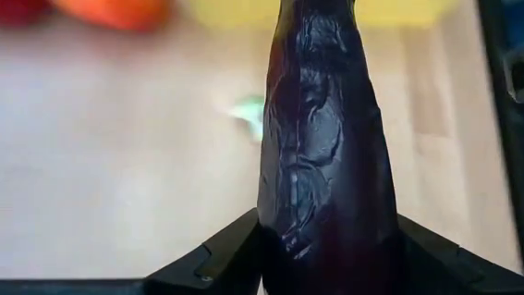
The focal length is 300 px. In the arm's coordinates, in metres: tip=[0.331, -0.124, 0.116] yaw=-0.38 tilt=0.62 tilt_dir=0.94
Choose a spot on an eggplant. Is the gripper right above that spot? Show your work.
Eggplant: pixel (325, 202)
Where the gripper would land: (324, 221)
Offset right in the image ~ -0.008 m
Offset up in the image ~ 0.002 m
Image right, in the arm's axes = (cos(yaw), sin(yaw)) = (cos(-0.38), sin(-0.38)) = (0.929, -0.371)
Image up, in the arm's axes = (-sin(yaw), cos(yaw)) = (0.371, 0.929)
Move = offset right * image right + offset up * image up = -0.008 * (0.929, -0.371) + 0.002 * (0.371, 0.929) = (-0.007, 0.005) m
Goal = tip + move = (0.331, -0.124) + (-0.007, 0.005) = (0.324, -0.119) m
Length of the move = sqrt((-0.007)**2 + 0.005**2) = 0.009 m
Lined up (within 0.02 m)? 0.009 < 0.02, so yes
